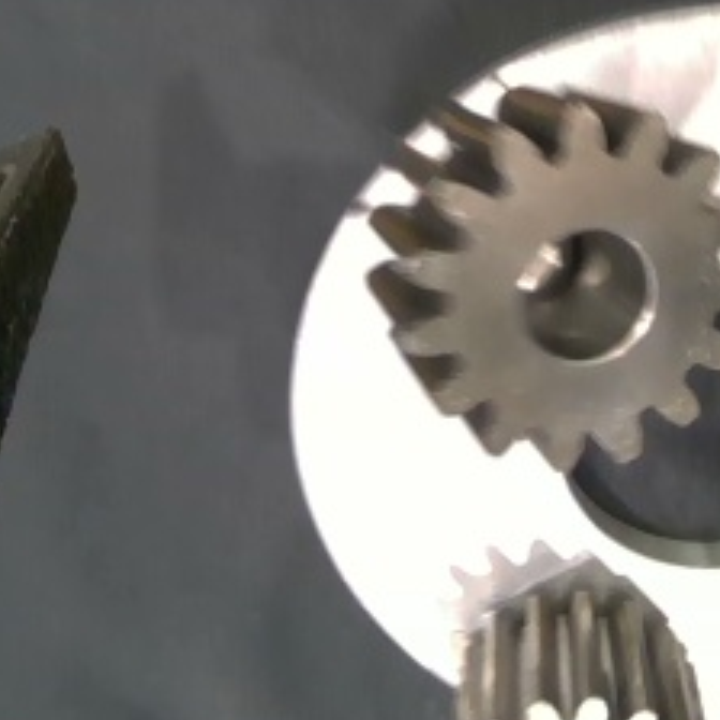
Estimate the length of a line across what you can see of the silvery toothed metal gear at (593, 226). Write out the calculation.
Actual span ~ 3.9 cm
Edges: (463, 412), (665, 126)
Span in pixels = sqrt((665 - 463)**2 + (412 - 126)**2) = 350 px
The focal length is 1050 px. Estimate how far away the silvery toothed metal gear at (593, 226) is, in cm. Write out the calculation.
Distance from the camera = focal length * actual span / span in pixels = 1050 * 3.9 / 350 = 11.7 cm
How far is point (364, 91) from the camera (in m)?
0.164
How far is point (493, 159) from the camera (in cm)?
10.7
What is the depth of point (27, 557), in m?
0.202
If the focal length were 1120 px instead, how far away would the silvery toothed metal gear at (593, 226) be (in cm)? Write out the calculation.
Distance from the camera = focal length * actual span / span in pixels = 1120 * 3.9 / 350 = 12.5 cm
